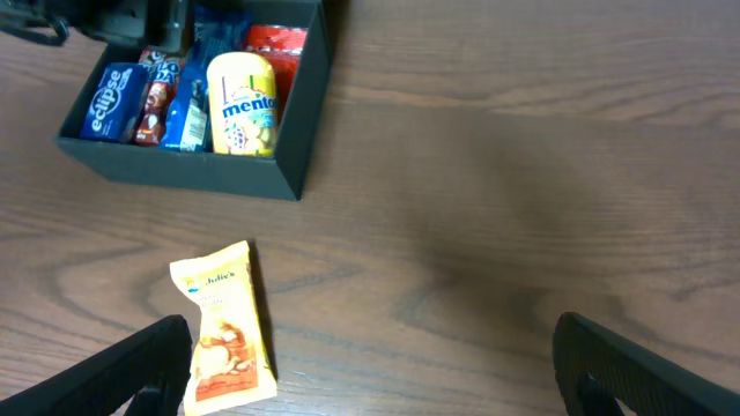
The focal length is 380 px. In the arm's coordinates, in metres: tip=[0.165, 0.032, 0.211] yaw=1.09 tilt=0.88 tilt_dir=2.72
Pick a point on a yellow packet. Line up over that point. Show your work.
Yellow packet: at (232, 379)
Where the gripper would land: (386, 372)
Gap right in the picture ≈ -0.114 m
Gap up in the picture ≈ -0.006 m
Picture right, in the arm's axes = (cos(yaw), sin(yaw)) = (cos(1.09), sin(1.09)) = (0.462, 0.887)
Picture up, in the arm's axes = (-sin(yaw), cos(yaw)) = (-0.887, 0.462)
Move = gap right × picture right + gap up × picture up = -0.114 × (0.462, 0.887) + (-0.006) × (-0.887, 0.462) = (-0.047, -0.104) m
Target = tip + move = (0.165, 0.032) + (-0.047, -0.104) = (0.118, -0.072) m
Distance to move = √((-0.047)² + (-0.104)²) = 0.114 m
Lined up before moving (within 0.02 m)? 0.114 ≥ 0.02, so no
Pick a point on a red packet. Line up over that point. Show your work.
Red packet: at (275, 42)
Where the gripper would land: (386, 372)
Gap right in the picture ≈ -0.106 m
Gap up in the picture ≈ 0.308 m
Picture right, in the arm's axes = (cos(yaw), sin(yaw)) = (cos(1.09), sin(1.09)) = (0.462, 0.887)
Picture up, in the arm's axes = (-sin(yaw), cos(yaw)) = (-0.887, 0.462)
Move = gap right × picture right + gap up × picture up = -0.106 × (0.462, 0.887) + 0.308 × (-0.887, 0.462) = (-0.322, 0.048) m
Target = tip + move = (0.165, 0.032) + (-0.322, 0.048) = (-0.157, 0.080) m
Distance to move = √((-0.322)² + 0.048²) = 0.326 m
Lined up before moving (within 0.02 m)? 0.326 ≥ 0.02, so no
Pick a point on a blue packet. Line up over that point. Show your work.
Blue packet: at (113, 110)
Where the gripper would land: (386, 372)
Gap right in the picture ≈ -0.233 m
Gap up in the picture ≈ 0.207 m
Picture right, in the arm's axes = (cos(yaw), sin(yaw)) = (cos(1.09), sin(1.09)) = (0.462, 0.887)
Picture up, in the arm's axes = (-sin(yaw), cos(yaw)) = (-0.887, 0.462)
Move = gap right × picture right + gap up × picture up = -0.233 × (0.462, 0.887) + 0.207 × (-0.887, 0.462) = (-0.291, -0.111) m
Target = tip + move = (0.165, 0.032) + (-0.291, -0.111) = (-0.126, -0.079) m
Distance to move = √((-0.291)² + (-0.111)²) = 0.311 m
Lined up before moving (within 0.02 m)? 0.311 ≥ 0.02, so no
